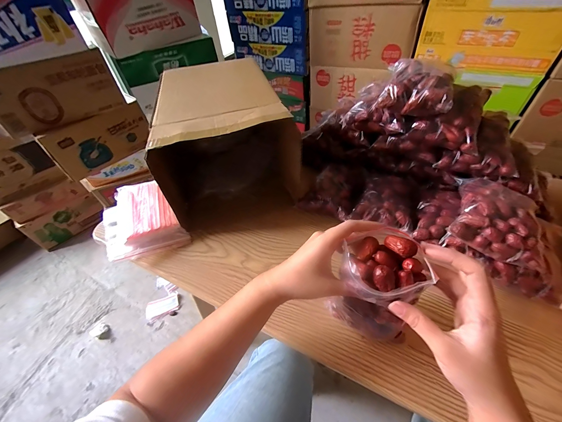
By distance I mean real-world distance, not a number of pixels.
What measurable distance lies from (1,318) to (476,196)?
205.5cm

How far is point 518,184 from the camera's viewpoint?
448 millimetres

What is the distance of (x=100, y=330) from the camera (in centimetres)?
114.9

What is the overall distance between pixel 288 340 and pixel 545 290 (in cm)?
39.0

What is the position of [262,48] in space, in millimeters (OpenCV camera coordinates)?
(-89, -804, 1215)

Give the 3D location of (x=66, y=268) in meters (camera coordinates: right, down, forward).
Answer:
(-1.243, 0.335, 1.426)

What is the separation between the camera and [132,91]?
1.079 metres

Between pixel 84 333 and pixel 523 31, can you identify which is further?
pixel 84 333

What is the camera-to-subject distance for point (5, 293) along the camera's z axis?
4.410ft

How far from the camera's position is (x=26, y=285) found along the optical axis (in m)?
1.353

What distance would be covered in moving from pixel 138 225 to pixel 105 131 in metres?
0.837

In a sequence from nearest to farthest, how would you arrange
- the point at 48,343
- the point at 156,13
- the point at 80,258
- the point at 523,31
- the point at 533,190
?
the point at 533,190 < the point at 523,31 < the point at 156,13 < the point at 48,343 < the point at 80,258

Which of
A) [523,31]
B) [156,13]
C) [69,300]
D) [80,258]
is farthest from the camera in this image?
[80,258]

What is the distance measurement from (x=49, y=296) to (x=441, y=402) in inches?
71.11

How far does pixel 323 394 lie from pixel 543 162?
1.188m

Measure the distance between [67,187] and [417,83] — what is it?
1.727m

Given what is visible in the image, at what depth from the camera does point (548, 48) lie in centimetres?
76.4

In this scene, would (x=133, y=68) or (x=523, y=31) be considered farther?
(x=133, y=68)

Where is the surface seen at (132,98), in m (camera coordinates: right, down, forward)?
(-0.672, -0.506, 1.110)

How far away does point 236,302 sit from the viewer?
1.008 feet

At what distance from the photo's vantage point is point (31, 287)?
1.347 metres

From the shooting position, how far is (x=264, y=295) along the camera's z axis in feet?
0.963
